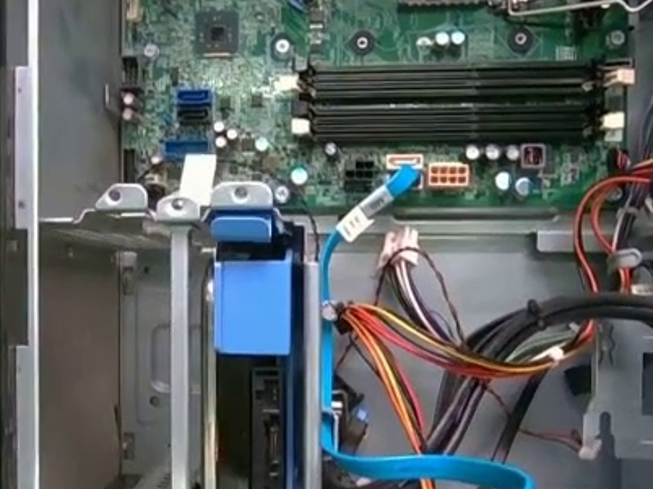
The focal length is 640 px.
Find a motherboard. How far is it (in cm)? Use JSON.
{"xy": [315, 46], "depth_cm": 31.8}
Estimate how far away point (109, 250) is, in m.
0.318
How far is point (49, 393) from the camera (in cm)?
23.9
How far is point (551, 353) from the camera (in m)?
0.269
